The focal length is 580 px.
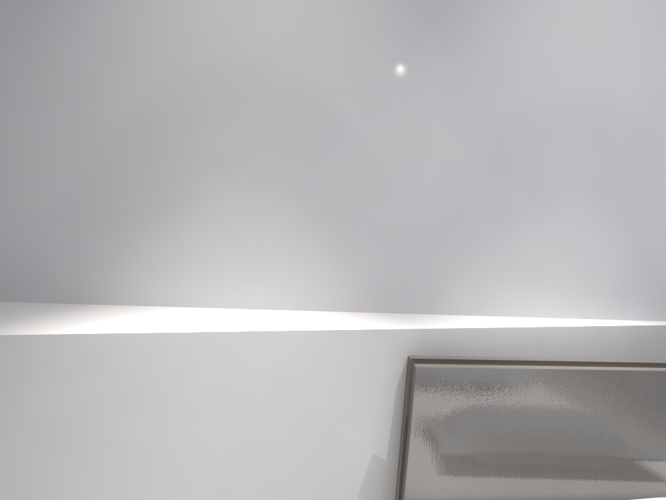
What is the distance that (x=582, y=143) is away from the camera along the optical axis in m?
1.70

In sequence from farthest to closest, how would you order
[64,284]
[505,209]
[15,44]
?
[505,209] → [64,284] → [15,44]

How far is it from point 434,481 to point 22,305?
1224 mm

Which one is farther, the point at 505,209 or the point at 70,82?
the point at 505,209

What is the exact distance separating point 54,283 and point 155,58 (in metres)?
0.67

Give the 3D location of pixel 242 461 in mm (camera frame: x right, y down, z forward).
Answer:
(-245, 572, 1557)

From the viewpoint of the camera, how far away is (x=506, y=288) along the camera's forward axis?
177 centimetres

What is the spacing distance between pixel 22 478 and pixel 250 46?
1231mm

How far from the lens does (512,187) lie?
1.70 m

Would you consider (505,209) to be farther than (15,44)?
Yes

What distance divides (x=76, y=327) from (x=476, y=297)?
1123 mm

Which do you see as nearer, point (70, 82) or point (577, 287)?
point (70, 82)

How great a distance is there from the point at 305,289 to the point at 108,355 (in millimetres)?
560

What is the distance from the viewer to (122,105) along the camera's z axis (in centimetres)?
151

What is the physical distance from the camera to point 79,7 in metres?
1.45

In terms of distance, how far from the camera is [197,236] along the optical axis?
1.61 metres

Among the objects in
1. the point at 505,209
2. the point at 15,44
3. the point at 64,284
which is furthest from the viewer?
the point at 505,209

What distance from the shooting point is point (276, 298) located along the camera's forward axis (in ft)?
5.49

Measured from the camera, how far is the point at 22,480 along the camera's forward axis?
4.66 feet

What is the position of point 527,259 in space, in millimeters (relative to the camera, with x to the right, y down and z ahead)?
(591, 29, 1756)

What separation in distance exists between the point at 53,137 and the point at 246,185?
514 millimetres

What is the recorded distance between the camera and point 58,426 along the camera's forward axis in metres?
1.42

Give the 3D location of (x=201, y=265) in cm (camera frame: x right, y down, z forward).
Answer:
(-37, 4, 163)
